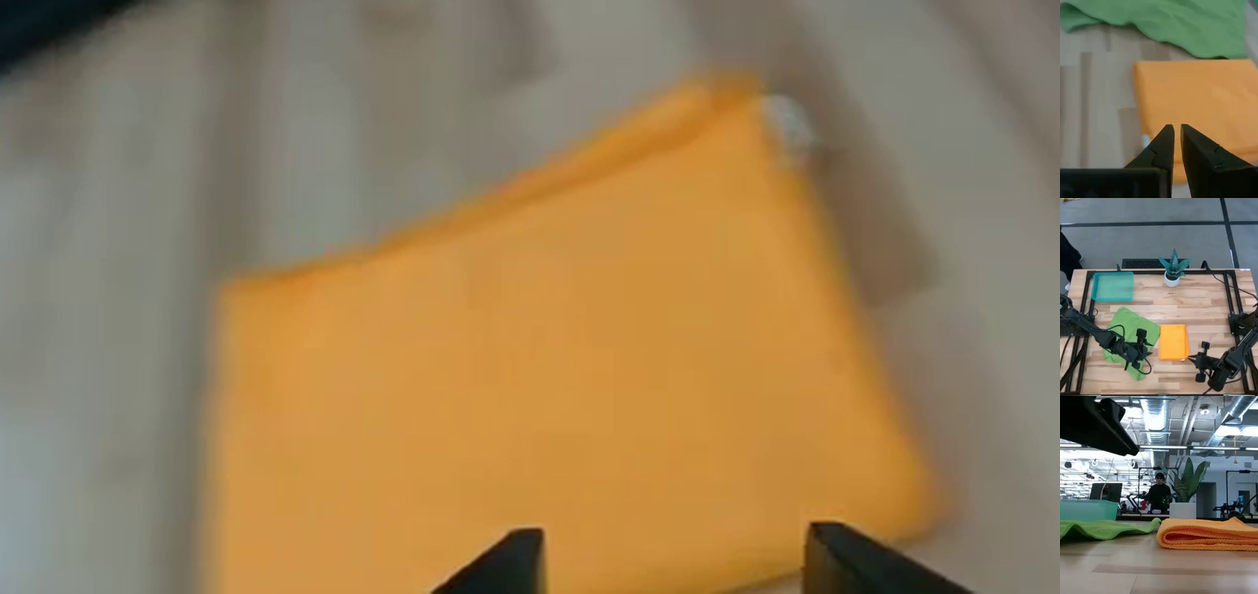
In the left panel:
The orange towel located at (523, 379), left or right of the fingertips, and how much?
left: 30 millimetres
Along the gripper's pointing direction, how far is the fingertip plane from the orange towel located at (523, 379)?
about 162 millimetres
